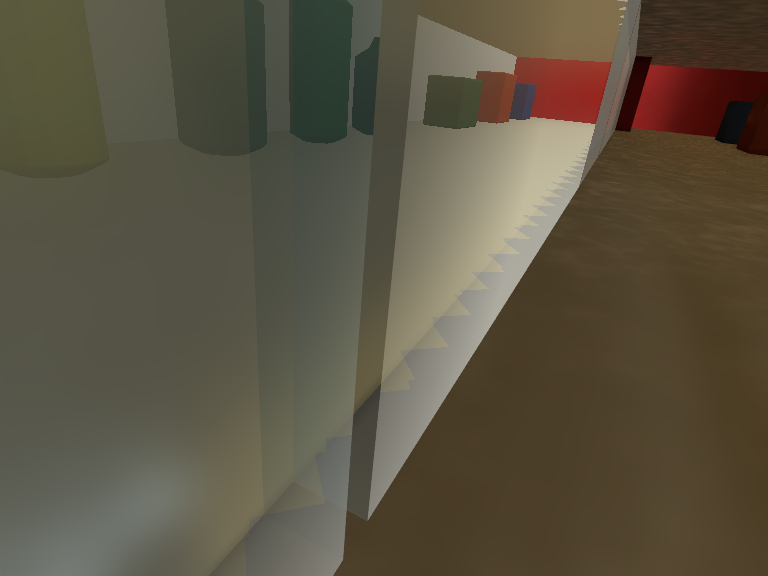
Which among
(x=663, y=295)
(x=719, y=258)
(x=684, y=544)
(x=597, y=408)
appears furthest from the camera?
(x=719, y=258)

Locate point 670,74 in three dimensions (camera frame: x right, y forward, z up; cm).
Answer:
(243.8, 382.5, 181.7)

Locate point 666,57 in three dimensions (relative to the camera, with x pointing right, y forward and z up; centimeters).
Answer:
(183.8, 292.5, 150.0)

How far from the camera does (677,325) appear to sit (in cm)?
39.7

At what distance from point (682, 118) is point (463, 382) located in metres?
4.66

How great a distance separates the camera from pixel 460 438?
0.25 meters

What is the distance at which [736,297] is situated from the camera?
0.47 meters

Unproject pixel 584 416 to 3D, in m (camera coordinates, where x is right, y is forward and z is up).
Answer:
(0.121, 0.272, -0.078)

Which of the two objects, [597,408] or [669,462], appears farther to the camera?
[597,408]

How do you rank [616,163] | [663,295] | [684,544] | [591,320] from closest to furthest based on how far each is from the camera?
[684,544], [591,320], [663,295], [616,163]

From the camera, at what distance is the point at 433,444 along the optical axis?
240 millimetres

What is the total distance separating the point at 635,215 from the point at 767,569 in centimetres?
69.4

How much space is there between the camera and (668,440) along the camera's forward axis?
25.8 cm

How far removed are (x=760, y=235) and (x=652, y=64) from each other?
355.4 centimetres

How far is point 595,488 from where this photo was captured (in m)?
0.22

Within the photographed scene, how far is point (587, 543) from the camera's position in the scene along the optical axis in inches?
7.63

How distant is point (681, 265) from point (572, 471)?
17.10 inches

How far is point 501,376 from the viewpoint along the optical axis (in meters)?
0.30

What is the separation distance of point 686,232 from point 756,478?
571 millimetres

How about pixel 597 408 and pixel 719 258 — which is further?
pixel 719 258

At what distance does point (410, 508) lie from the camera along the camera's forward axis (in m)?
0.20

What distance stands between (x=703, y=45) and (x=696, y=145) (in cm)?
50.6
